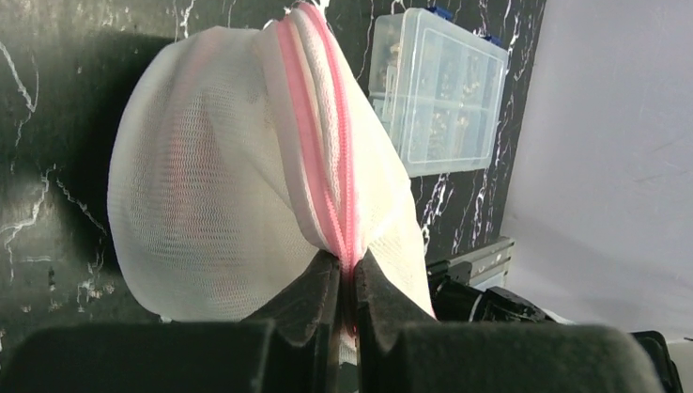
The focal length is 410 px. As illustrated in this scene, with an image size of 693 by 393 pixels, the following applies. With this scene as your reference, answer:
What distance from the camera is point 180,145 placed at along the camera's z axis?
16.1 centimetres

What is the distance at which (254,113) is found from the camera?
0.15 metres

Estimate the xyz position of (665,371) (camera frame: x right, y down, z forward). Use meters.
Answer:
(0.157, 0.086, 0.194)

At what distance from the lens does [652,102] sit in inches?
23.32

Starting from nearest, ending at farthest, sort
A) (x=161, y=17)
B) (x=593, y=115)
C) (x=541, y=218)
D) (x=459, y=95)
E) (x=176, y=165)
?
(x=176, y=165)
(x=161, y=17)
(x=459, y=95)
(x=593, y=115)
(x=541, y=218)

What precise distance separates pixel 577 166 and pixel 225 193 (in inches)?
26.08

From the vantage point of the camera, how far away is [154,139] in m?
0.17

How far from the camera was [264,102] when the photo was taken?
5.91 inches

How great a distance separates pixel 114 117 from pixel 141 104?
0.04 m

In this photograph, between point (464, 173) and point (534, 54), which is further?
point (534, 54)

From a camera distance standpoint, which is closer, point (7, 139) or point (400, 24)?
point (7, 139)

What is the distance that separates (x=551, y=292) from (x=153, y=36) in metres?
0.73

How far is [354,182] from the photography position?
12.4 centimetres

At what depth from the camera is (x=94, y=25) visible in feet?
0.63

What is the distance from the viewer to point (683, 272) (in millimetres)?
579

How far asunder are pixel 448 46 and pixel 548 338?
359 mm

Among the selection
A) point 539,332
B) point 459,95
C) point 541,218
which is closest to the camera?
point 539,332

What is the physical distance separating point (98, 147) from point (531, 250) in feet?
2.31

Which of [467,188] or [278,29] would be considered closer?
[278,29]

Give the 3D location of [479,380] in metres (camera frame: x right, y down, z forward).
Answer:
(0.010, 0.014, 0.030)

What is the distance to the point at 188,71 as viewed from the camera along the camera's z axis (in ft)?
0.57

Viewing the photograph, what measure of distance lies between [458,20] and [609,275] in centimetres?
48.5

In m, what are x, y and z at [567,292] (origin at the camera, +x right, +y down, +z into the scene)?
(0.383, 0.167, 0.689)
